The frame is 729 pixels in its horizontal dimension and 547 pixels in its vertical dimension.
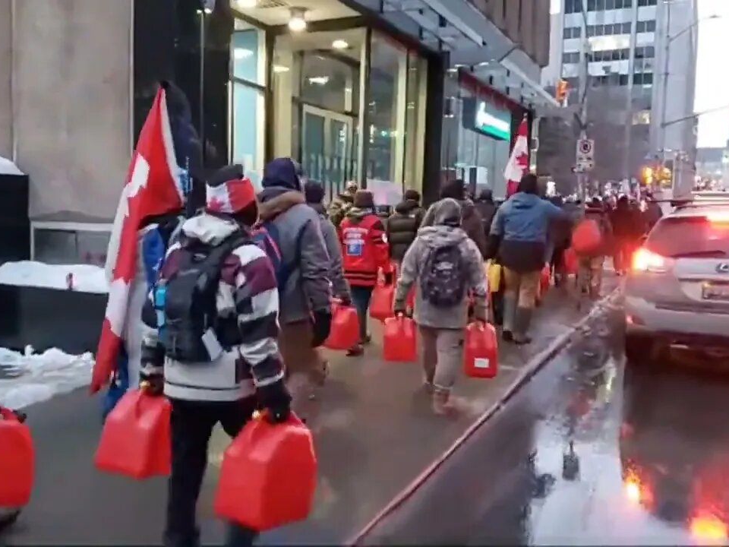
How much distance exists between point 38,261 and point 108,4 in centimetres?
281

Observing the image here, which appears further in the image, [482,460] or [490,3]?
[490,3]

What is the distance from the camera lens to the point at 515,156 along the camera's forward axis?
45.9 feet

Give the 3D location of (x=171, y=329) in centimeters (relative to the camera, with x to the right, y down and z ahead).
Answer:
(-84, 24, 375)

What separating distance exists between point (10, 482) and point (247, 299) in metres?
1.70

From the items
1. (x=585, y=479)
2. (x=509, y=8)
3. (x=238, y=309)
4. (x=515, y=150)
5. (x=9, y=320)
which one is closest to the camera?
(x=238, y=309)

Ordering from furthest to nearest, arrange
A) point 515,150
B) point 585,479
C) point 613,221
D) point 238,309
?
point 613,221
point 515,150
point 585,479
point 238,309

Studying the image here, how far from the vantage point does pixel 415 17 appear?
51.6ft

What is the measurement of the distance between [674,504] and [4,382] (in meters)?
5.65

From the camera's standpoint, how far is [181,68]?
29.5ft

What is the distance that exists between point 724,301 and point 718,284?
0.17 m

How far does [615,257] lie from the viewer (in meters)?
19.7

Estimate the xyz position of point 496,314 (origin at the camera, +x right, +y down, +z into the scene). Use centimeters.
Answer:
(178, 56, 1169)

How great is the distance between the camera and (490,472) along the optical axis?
578 cm

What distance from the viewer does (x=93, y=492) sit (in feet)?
16.7

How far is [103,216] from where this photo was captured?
898cm

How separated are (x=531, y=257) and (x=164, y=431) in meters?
6.54

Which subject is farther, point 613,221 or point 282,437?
point 613,221

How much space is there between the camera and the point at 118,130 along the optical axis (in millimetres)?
8819

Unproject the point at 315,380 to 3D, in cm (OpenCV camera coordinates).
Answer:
(-35, 75, 608)

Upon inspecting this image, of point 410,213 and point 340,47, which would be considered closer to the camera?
point 410,213

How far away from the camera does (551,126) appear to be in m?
42.9

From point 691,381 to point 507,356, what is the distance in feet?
6.32
